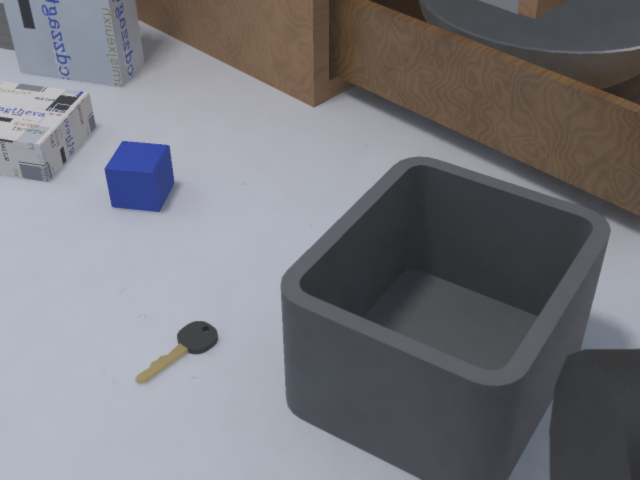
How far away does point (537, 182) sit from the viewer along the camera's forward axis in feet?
1.813

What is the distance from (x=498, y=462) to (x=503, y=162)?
0.852 ft

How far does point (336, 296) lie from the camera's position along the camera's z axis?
414mm

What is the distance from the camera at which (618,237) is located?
0.509m

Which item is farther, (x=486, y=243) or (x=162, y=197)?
(x=162, y=197)

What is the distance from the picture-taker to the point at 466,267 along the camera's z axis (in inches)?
18.21

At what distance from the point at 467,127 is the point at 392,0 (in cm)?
20.9

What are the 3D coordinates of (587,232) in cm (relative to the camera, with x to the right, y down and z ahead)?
(12.4, -0.3, 40.7)

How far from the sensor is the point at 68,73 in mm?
657

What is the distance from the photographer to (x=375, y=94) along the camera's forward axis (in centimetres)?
64.1

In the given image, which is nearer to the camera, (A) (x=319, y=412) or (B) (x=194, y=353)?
(A) (x=319, y=412)

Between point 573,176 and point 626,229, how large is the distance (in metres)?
0.044

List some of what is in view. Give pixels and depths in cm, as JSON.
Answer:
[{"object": "cube", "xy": [140, 176], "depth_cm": 51.5}]

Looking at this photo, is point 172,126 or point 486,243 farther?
point 172,126

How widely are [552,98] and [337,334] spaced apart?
0.230 metres

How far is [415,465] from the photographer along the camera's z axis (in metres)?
0.376

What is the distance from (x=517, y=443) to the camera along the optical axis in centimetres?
36.8

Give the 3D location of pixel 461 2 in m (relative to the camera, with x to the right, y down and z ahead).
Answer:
(0.107, -0.179, 0.662)
